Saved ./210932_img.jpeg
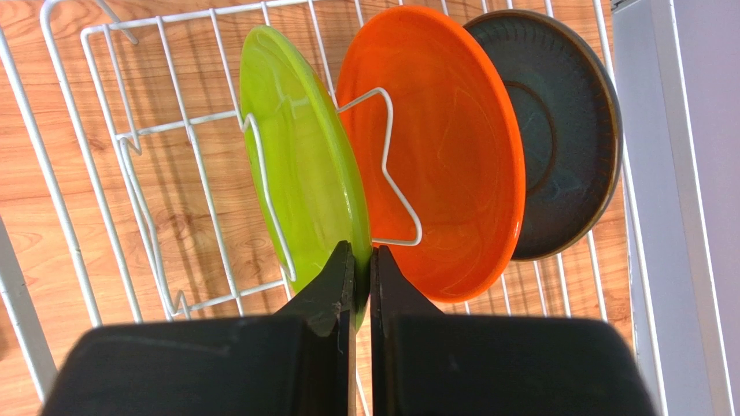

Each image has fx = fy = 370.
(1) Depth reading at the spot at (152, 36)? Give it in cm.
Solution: Close to 23.6 cm.
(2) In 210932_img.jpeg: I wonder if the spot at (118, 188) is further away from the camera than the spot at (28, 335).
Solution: Yes.
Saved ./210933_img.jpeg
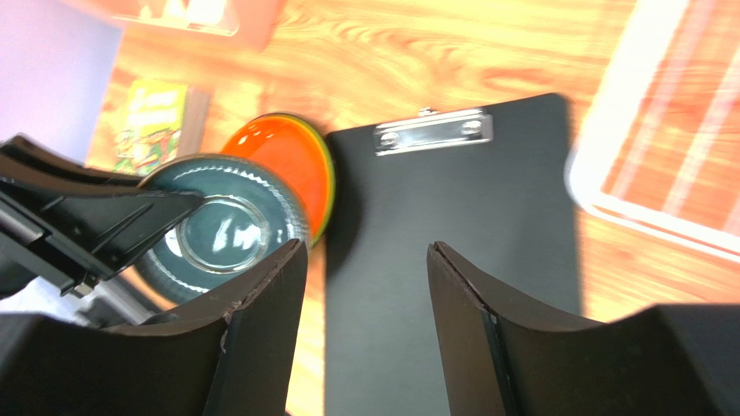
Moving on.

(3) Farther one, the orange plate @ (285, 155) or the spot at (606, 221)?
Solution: It's the orange plate @ (285, 155).
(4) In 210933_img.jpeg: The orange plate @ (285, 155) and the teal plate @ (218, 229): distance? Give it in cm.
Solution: Around 12.6 cm.
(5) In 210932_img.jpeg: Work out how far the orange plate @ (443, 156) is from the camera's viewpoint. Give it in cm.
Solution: That's 17.3 cm.
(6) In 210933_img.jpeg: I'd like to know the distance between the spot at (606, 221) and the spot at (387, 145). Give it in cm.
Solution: It comes to 18.2 cm.
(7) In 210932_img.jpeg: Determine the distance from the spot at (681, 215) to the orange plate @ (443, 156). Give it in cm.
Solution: It's about 26.9 cm.
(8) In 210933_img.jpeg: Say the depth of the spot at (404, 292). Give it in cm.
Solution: I'd estimate 32.1 cm.
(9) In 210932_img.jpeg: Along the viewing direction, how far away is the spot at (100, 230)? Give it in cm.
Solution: Maybe 23.6 cm.
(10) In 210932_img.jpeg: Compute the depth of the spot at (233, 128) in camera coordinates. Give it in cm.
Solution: The spot at (233, 128) sits about 24.9 cm away.
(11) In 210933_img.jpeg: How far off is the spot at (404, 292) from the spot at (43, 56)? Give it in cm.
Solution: I get 62.8 cm.
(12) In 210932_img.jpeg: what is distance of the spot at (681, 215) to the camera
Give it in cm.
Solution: Roughly 31.0 cm.
